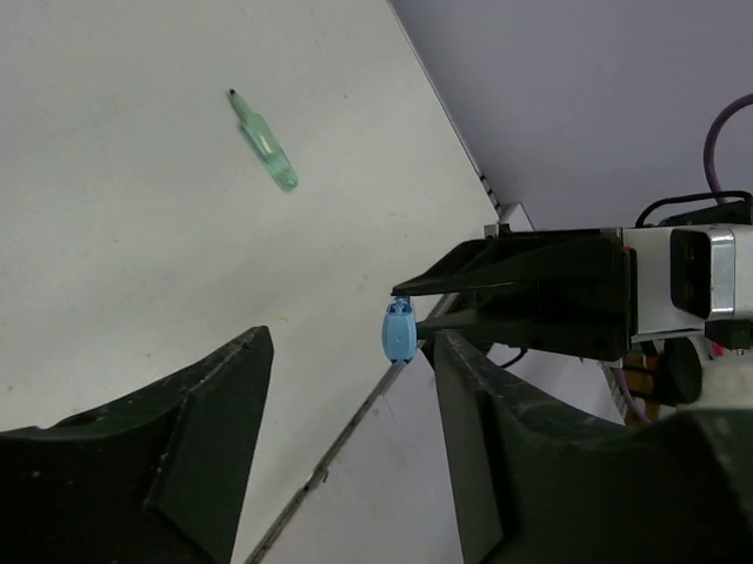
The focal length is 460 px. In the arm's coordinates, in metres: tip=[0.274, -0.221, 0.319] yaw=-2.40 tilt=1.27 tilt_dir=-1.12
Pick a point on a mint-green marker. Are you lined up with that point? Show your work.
Mint-green marker: at (254, 126)
Going straight down, the gripper lands at: (109, 383)
Offset right in the image ≈ 0.095 m
Offset up in the image ≈ 0.267 m
Image right, in the arm's axes = (cos(yaw), sin(yaw)) = (cos(-2.40), sin(-2.40)) = (-0.737, -0.675)
Image up, in the arm's axes = (-sin(yaw), cos(yaw)) = (0.675, -0.737)
Move = offset right * image right + offset up * image up = 0.095 * (-0.737, -0.675) + 0.267 * (0.675, -0.737) = (0.110, -0.261) m
Goal = tip + move = (0.274, -0.221) + (0.110, -0.261) = (0.384, -0.482) m
Length of the move = sqrt(0.110^2 + (-0.261)^2) = 0.283 m
Lined up (within 0.02 m)? 0.283 >= 0.02, so no
